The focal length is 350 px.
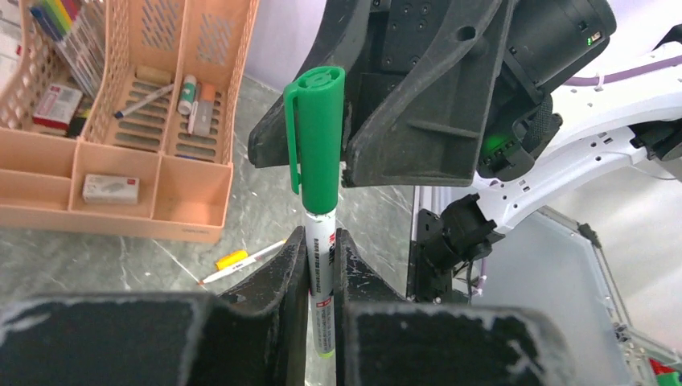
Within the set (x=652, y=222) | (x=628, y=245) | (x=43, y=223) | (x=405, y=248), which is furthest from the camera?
(x=628, y=245)

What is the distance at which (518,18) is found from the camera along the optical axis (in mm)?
210

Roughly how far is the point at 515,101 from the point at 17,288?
49.4cm

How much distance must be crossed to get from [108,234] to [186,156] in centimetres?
15.7

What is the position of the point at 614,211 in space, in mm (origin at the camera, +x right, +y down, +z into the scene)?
(822, 50, 1030)

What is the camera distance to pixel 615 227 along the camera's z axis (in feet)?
3.522

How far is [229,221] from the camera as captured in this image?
493mm

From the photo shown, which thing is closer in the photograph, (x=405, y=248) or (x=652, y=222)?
(x=405, y=248)

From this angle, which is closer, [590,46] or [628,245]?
[590,46]

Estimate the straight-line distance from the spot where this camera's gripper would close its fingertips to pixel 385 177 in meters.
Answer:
0.043

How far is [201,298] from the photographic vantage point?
36 mm

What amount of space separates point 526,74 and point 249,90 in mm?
560

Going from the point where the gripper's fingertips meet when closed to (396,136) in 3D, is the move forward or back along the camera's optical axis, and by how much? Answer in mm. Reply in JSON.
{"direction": "back", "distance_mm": 26}

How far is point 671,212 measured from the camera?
1.018 meters

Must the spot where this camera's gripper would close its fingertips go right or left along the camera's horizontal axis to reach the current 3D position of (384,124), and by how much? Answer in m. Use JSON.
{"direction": "right", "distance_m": 0.021}

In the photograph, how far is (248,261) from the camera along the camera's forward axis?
1.521 ft

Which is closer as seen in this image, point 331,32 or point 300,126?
point 300,126

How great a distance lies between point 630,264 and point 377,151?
4.859ft

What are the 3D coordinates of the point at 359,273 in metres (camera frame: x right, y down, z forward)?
(0.005, 0.021, 0.094)

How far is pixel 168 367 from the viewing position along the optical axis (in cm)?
3.1

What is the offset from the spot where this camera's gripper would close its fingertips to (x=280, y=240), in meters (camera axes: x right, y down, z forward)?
(-0.082, 0.048, 0.361)

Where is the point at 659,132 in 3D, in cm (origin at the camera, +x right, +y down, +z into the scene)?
(35.0, -6.9, 37.6)

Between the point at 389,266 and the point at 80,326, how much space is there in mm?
556

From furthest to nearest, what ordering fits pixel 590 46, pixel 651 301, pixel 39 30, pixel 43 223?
pixel 651 301 > pixel 39 30 > pixel 43 223 > pixel 590 46

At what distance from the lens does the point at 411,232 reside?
637mm

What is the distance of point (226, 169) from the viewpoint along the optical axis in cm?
43.6

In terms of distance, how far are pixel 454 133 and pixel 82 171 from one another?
1.358 feet
